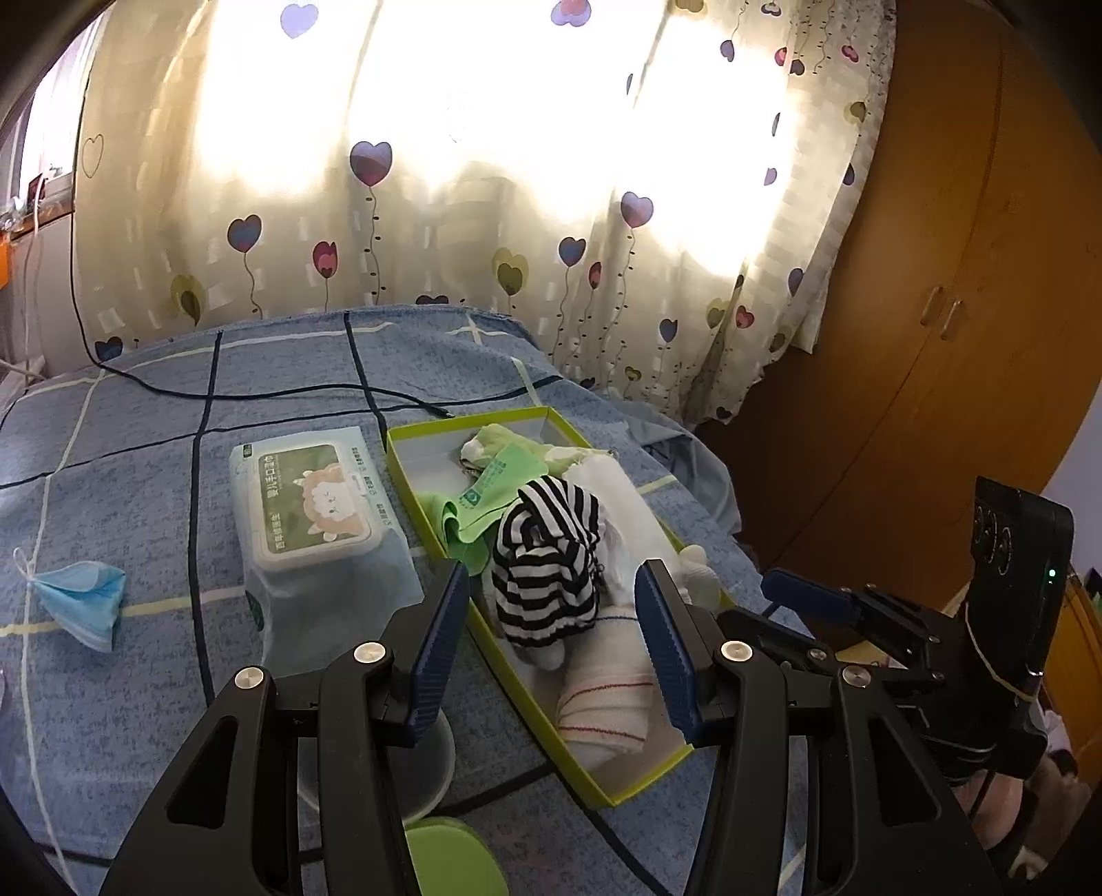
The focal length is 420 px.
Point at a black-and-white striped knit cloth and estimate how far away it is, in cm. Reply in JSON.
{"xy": [545, 571], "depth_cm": 19.2}
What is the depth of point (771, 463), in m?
0.94
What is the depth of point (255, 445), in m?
0.22
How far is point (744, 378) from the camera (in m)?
0.87
